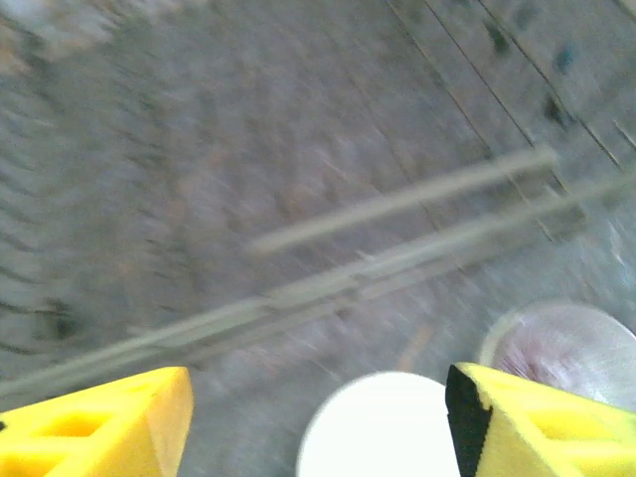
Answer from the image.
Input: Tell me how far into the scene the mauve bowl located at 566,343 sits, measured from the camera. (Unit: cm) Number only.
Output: 31.5
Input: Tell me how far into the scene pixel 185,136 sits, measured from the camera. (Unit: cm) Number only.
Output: 42.0
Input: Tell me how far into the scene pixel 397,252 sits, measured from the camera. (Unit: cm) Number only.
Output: 36.4
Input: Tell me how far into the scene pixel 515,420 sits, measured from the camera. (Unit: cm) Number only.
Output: 6.4
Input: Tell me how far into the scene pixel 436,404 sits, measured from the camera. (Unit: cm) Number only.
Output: 26.0
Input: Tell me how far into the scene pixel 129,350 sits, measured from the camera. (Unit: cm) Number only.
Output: 32.0
